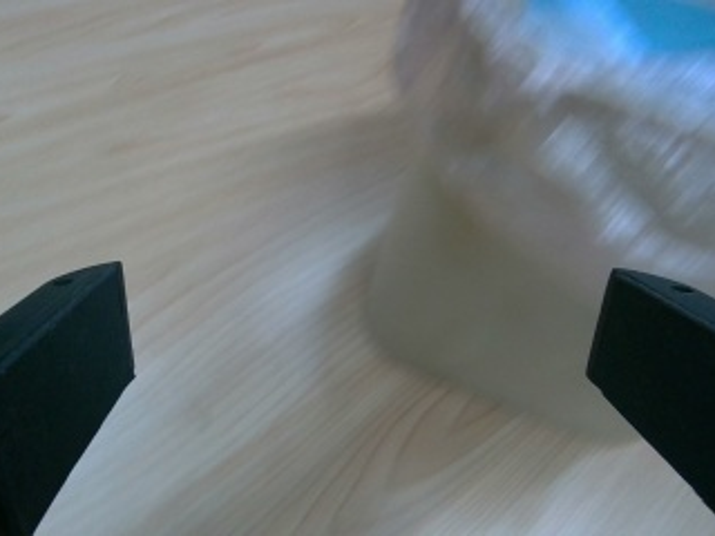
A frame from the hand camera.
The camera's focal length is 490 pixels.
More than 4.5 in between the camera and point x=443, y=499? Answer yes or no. Yes
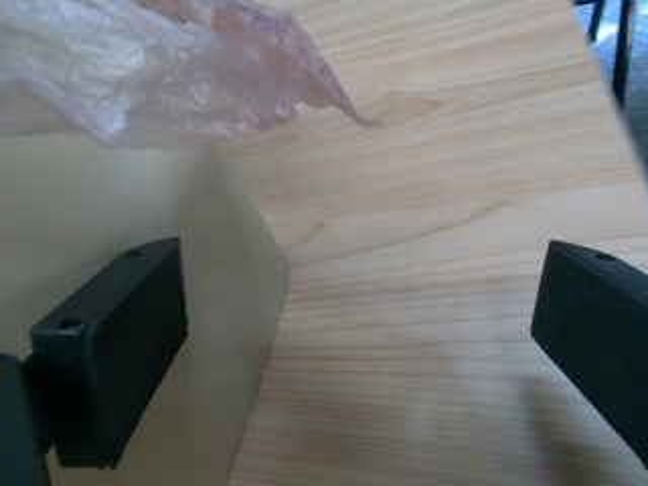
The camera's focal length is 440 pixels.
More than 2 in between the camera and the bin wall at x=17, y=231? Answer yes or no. Yes
